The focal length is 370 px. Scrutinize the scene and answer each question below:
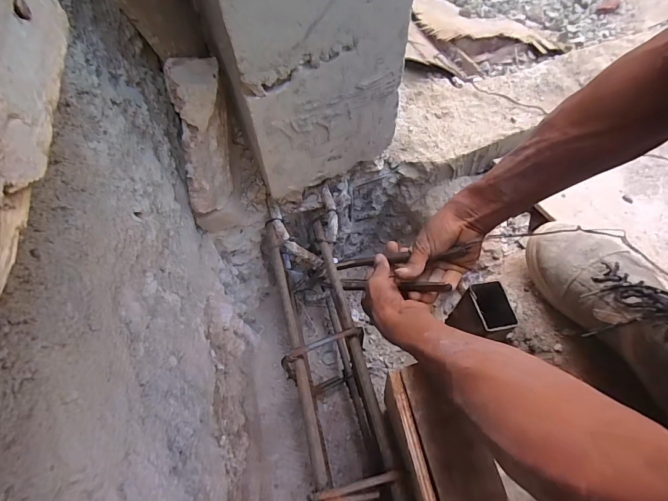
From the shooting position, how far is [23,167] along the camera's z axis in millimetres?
126

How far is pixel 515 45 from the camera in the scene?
73.1 cm

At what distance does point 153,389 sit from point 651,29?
1.039m

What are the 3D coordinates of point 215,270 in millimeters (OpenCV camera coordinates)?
(-175, 30, 541)

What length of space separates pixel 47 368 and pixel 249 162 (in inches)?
18.39

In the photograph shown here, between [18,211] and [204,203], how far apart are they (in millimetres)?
364

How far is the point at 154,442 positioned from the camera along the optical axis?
0.834 ft

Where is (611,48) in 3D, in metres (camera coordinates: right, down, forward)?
(0.524, -0.381, 0.692)

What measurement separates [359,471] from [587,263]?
17.71 inches

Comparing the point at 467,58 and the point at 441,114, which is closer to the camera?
the point at 441,114

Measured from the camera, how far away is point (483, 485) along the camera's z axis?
0.316 meters

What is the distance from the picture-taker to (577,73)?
0.656 meters

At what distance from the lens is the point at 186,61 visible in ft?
1.428

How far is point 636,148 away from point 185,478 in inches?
18.09

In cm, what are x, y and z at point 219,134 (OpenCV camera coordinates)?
(-14.5, -14.7, 46.5)

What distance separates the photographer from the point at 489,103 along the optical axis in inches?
25.05

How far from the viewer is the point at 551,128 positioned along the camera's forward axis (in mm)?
329

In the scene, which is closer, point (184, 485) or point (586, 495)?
point (586, 495)

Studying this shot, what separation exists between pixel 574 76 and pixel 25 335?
0.831m

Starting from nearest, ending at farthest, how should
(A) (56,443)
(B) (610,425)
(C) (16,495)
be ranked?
(C) (16,495) → (A) (56,443) → (B) (610,425)

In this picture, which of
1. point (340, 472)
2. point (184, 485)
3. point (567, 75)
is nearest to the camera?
point (184, 485)

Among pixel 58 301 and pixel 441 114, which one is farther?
pixel 441 114

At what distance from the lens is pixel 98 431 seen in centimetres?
19.9
